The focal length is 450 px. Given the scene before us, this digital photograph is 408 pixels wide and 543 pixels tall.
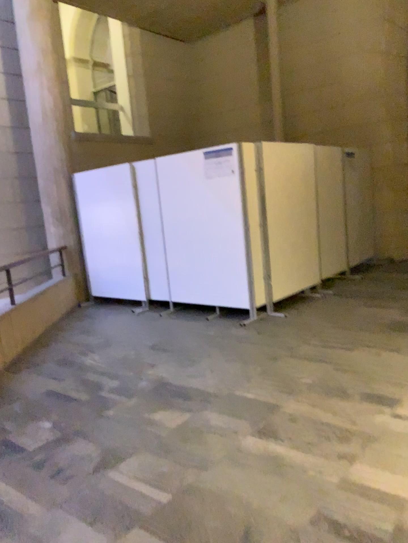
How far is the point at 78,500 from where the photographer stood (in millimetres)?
2188

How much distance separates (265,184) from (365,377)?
2395 mm

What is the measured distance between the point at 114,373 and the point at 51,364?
2.47ft

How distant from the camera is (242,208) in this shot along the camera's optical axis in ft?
15.9

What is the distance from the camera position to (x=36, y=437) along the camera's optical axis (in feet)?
9.53

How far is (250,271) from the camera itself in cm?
493

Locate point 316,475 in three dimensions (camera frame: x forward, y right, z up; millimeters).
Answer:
(2203, 552, -1020)

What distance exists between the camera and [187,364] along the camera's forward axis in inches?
156

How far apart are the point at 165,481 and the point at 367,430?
3.87 ft

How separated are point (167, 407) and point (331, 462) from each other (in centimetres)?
123

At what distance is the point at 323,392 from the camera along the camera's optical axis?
315 cm

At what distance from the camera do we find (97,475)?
7.86ft

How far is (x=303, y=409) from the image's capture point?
2912mm

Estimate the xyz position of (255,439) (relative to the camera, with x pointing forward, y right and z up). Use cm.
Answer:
(260, 30, -100)

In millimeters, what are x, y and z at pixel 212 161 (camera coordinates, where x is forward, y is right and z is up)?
(4984, 104, 1149)

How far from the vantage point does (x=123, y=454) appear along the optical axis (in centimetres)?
259

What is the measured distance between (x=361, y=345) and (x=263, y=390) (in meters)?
1.24

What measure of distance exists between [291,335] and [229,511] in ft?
8.70
